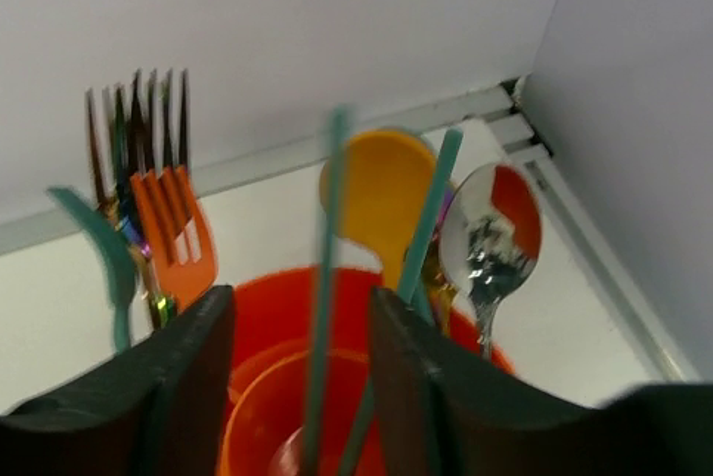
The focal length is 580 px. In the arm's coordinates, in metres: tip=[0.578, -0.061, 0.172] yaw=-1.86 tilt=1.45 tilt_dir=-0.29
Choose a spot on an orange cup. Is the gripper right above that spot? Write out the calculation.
Orange cup: pixel (267, 456)
Where the gripper would land: (306, 370)
Error right in the image ≈ -0.014 m
Error up in the image ≈ -0.024 m
Image right, in the arm's axes = (cos(yaw), sin(yaw)) = (cos(-1.86), sin(-1.86)) = (-0.285, -0.958)
Image up, in the arm's axes = (-sin(yaw), cos(yaw)) = (0.958, -0.285)
Move = error right × image right + error up × image up = -0.014 × (-0.285, -0.958) + (-0.024) × (0.958, -0.285) = (-0.019, 0.020) m
Target = tip + move = (0.578, -0.061) + (-0.019, 0.020) = (0.559, -0.041) m
Length of the move = √((-0.019)² + 0.020²) = 0.028 m
Lined up (within 0.02 m)? 0.028 ≥ 0.02, so no
